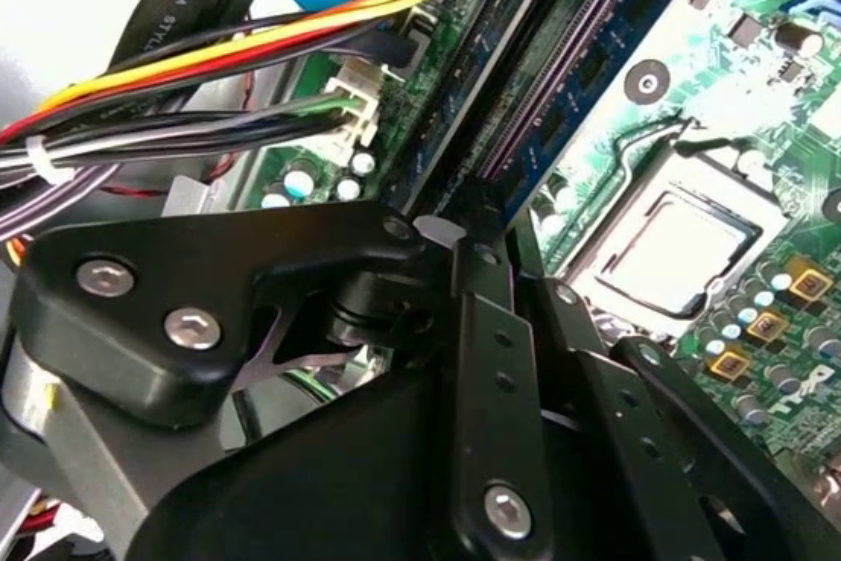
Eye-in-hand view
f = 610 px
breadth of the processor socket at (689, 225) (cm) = 5.4
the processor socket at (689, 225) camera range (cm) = 17.3
